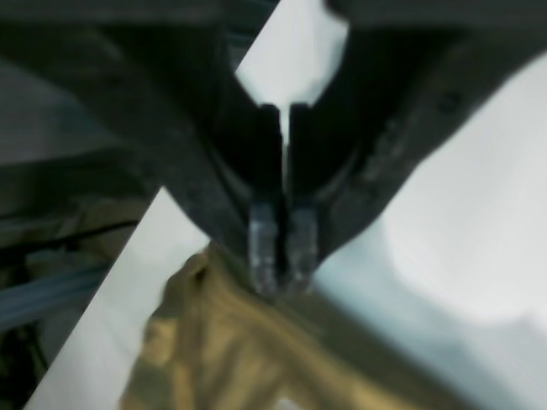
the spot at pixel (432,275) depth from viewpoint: 17.7 centimetres
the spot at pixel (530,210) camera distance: 15.0 centimetres
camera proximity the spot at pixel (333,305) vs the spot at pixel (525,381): the spot at pixel (525,381)
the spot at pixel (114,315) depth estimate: 37.4 centimetres
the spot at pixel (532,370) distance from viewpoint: 16.0 centimetres
